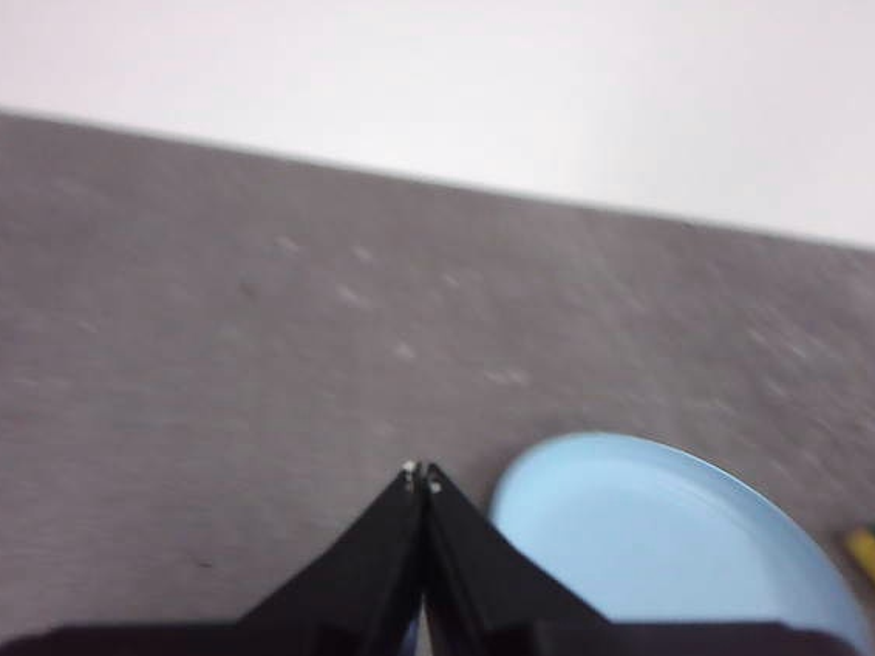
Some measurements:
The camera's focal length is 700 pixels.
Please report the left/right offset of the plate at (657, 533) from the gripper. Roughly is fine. Right 14 centimetres.
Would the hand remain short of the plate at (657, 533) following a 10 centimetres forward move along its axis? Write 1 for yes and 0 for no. 1
